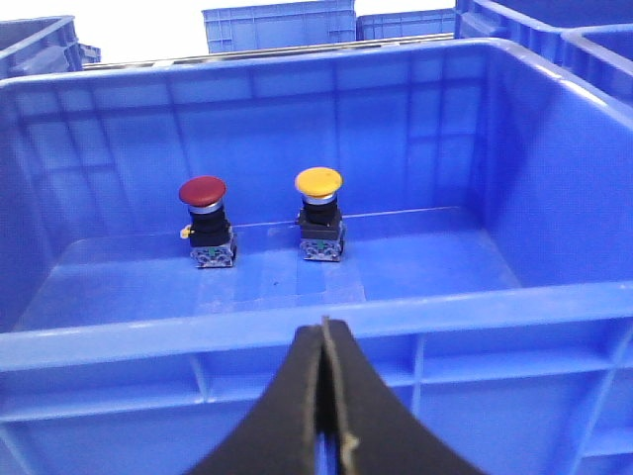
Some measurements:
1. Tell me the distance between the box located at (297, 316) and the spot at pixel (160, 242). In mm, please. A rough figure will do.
About 343 millimeters.
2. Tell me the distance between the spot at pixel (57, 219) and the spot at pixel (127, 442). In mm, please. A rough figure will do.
About 328 millimeters.
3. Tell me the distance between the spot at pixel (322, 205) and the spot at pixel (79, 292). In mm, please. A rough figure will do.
About 216 millimeters.
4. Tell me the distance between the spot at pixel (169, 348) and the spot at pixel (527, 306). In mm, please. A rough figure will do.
About 103 millimeters.
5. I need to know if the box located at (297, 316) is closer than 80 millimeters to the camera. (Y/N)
N
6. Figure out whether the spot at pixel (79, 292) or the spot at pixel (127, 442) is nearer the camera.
That's the spot at pixel (127, 442).
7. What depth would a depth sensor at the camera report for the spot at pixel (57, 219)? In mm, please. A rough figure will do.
I'd say 443 millimeters.
